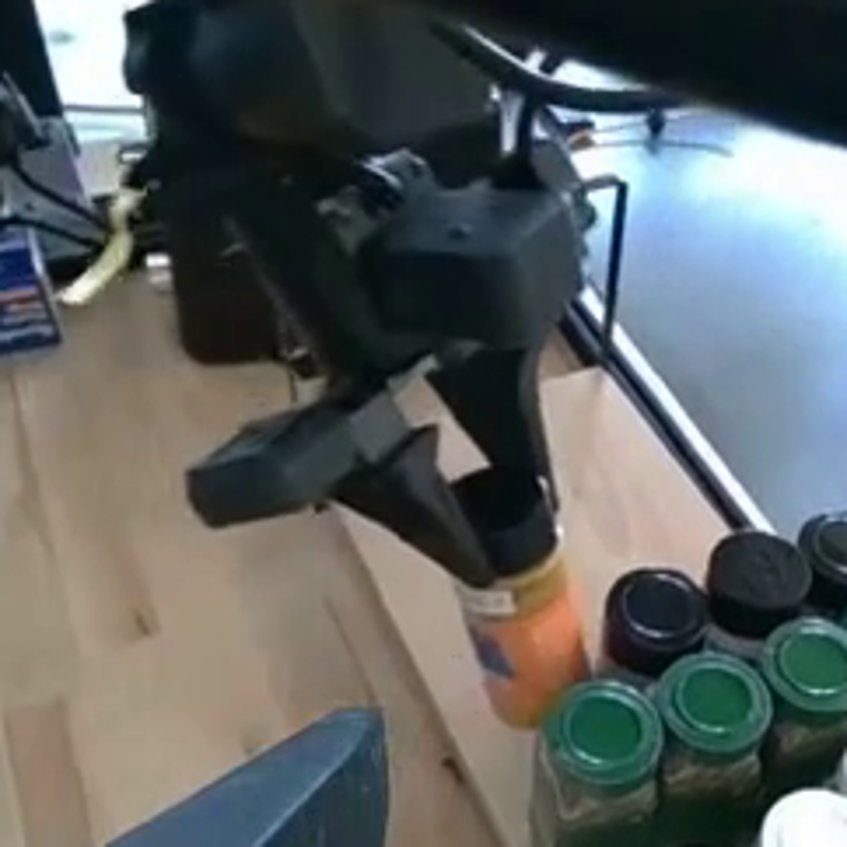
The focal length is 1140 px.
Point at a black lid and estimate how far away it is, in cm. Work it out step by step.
Position in the image: (757, 568)
Endpoints: (708, 586), (806, 586)
Apparent span = 806 - 708 = 98 px
Physical span: about 4.1 cm
Distance from the camera = focal length * physical span / apparent span = 1140 * 4.1 / 98 = 47.7 cm
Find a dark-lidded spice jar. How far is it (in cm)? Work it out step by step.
Position in the image: (712, 694)
Endpoints: (663, 754), (757, 754)
Apparent span = 757 - 663 = 94 px
Physical span: about 3.6 cm
Distance from the camera = focal length * physical span / apparent span = 1140 * 3.6 / 94 = 43.7 cm
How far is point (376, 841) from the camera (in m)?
0.102
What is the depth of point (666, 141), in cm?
263.3
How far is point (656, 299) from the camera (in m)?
2.209
